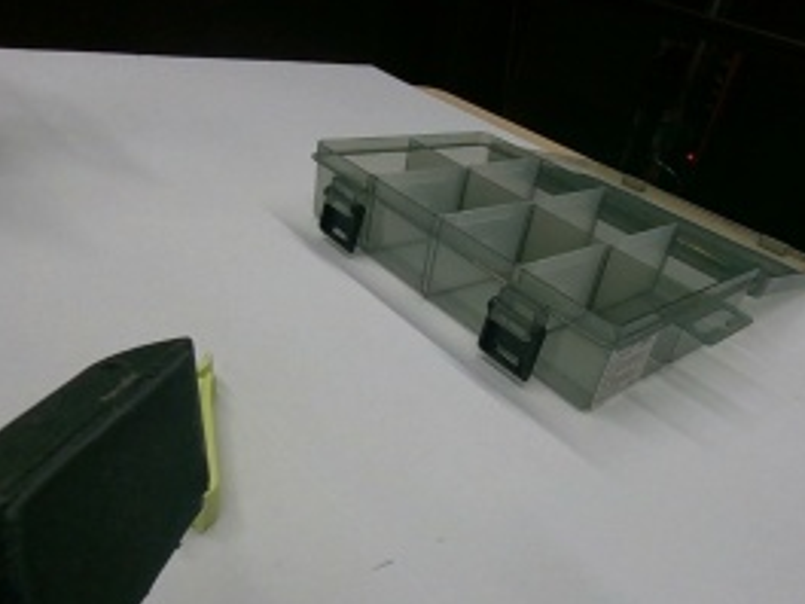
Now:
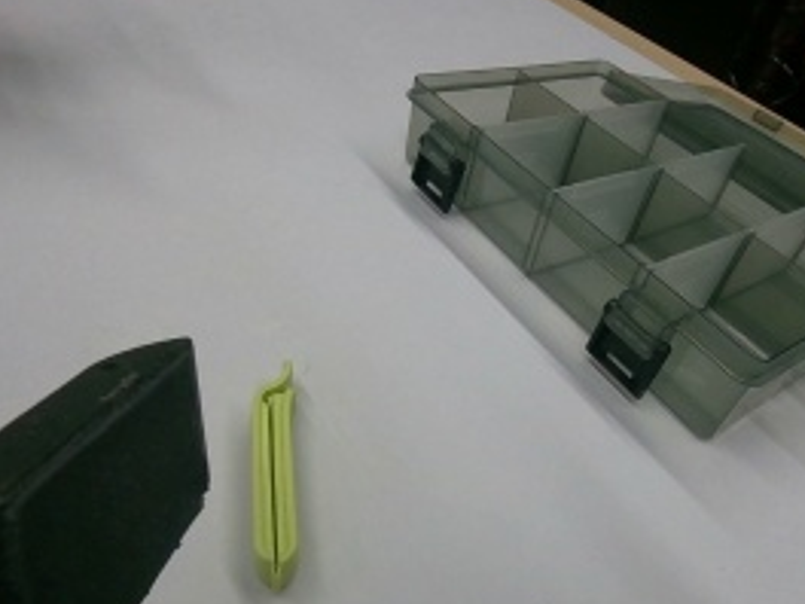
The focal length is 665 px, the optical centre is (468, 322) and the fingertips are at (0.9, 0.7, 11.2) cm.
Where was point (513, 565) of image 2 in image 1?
[416, 505]
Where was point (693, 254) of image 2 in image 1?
[561, 259]
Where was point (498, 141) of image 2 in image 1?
[392, 184]
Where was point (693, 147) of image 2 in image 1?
[561, 193]
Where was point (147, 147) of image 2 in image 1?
[73, 209]
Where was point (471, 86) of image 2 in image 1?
[370, 151]
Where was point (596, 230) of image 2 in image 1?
[477, 243]
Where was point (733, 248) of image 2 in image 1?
[597, 258]
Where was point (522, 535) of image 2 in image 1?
[424, 483]
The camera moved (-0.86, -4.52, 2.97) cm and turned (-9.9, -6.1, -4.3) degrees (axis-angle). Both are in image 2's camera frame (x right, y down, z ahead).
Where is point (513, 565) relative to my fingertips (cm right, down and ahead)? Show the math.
Match in image 1: (416, 505)
Lens distortion: small
Without the rotation = (416, 505) rotated by (9.9, 6.1, 4.3) degrees = (479, 384)
Parallax in y = 384 - 565 = -181 px
Pixels from centre = 384 - 322 = 62 px
Depth = (focal length * move down - pixels from centre * move ahead) / parallax = (665 * (-4.52) - 62 * 2.97) / (-181) = (-3005.8 - 184.14) / (-181) = -3189.94 / (-181) = 17.6 cm
Right of the camera = (x - centre x) * depth / focal length = (513 - 468) * 17.6 / 665 = 1.2 cm
Down from the camera = (y - centre y) * depth / focal length = (565 - 322) * 17.6 / 665 = 6.4 cm
Offset = (right, down, depth) - fingertips = (1.2, 6.4, 17.6) - (0.9, 0.7, 11.2) = (0.3, 5.7, 6.4) cm
Is that point where the fingertips would close? no
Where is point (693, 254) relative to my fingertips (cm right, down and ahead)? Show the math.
Match in image 1: (561, 259)
Lens distortion: small
Without the rotation = (561, 259) rotated by (9.9, 6.1, 4.3) degrees = (648, 148)
Parallax in y = 148 - 254 = -106 px
Pixels from centre = 148 - 322 = -174 px
Depth = (focal length * move down - pixels from centre * move ahead) / parallax = (665 * (-4.52) - (-174) * 2.97) / (-106) = (-3005.8 - (-516.78)) / (-106) = -2489.02 / (-106) = 23.5 cm
Right of the camera = (x - centre x) * depth / focal length = (693 - 468) * 23.5 / 665 = 8.0 cm
Down from the camera = (y - centre y) * depth / focal length = (254 - 322) * 23.5 / 665 = -2.4 cm
Offset = (right, down, depth) - fingertips = (8.0, -2.4, 23.5) - (0.9, 0.7, 11.2) = (7.1, -3.1, 12.3) cm
Is that point where the fingertips would close? no
